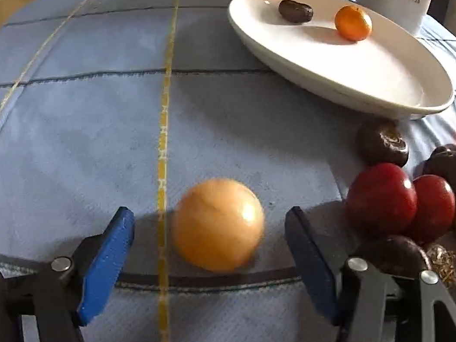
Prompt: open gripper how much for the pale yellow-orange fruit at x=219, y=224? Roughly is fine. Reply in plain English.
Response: 4 cm or so.

